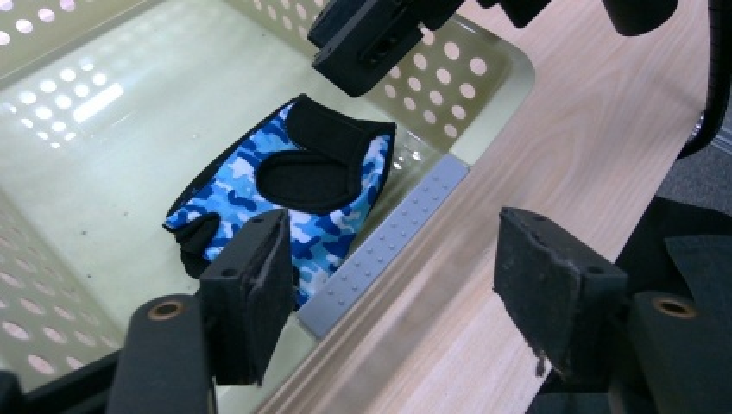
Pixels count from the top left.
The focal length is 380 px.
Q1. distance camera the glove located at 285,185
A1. The camera is 19.6cm from the glove located at 285,185.

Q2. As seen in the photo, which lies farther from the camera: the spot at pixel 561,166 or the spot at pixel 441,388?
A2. My answer is the spot at pixel 561,166.

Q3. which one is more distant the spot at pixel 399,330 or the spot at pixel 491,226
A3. I think the spot at pixel 491,226.

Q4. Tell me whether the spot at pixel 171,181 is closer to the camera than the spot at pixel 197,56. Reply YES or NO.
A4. YES

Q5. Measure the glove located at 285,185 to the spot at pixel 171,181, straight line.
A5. Roughly 7.3cm.

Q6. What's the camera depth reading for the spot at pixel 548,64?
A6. Close to 27.9cm.

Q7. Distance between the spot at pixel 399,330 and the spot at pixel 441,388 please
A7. About 3.2cm apart.

